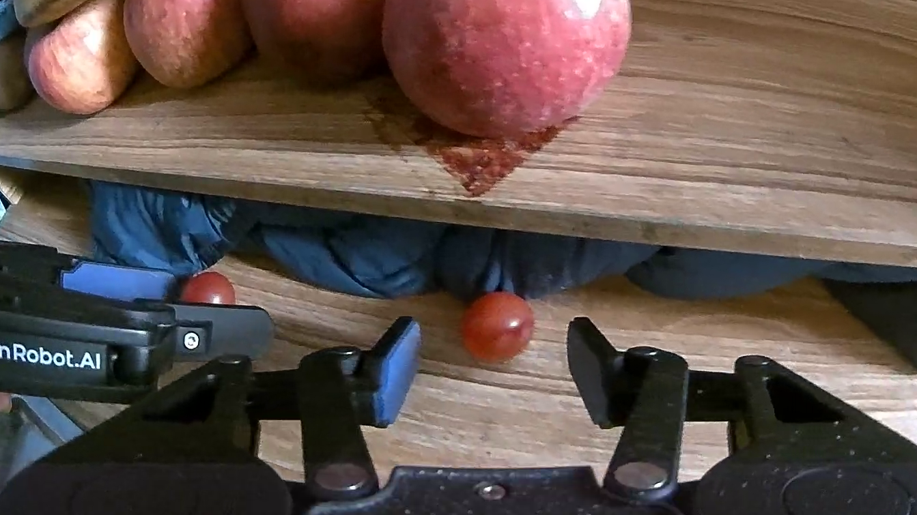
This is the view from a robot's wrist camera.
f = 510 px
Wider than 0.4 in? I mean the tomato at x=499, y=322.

Yes

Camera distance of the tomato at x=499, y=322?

7 in

